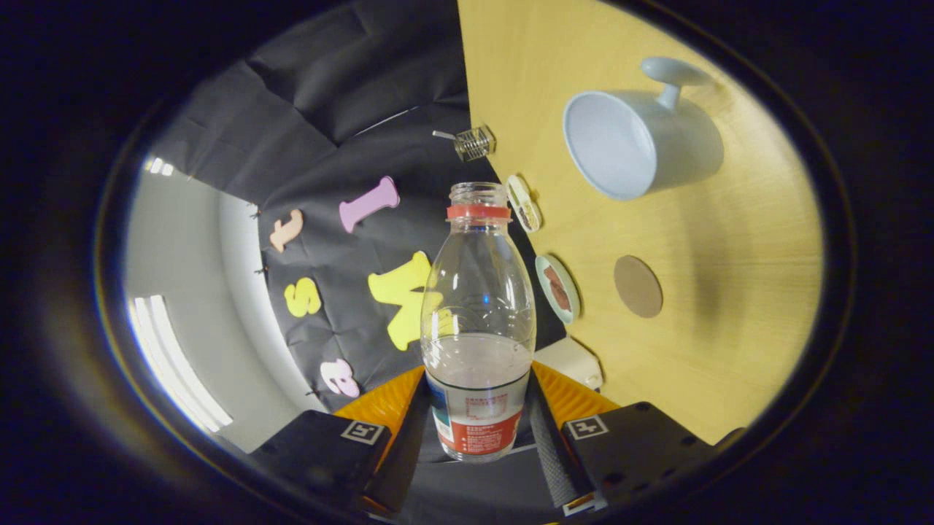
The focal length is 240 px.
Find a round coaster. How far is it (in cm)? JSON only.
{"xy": [637, 281], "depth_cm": 25.5}
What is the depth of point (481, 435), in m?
0.101
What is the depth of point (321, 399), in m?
0.975
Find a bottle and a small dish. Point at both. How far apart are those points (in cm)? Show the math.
Bottle: at (478, 305), depth ≈ 9.8 cm
Small dish: at (569, 307), depth ≈ 49.2 cm
Offset in the image plane ≈ 22.0 cm
Depth offset = 49.2 − 9.8 = 39.4 cm
Straight-line distance = √(offset in the image plane² + depth offset²) = √(22.0² + 39.4²) = 45.1 cm
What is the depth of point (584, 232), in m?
0.355
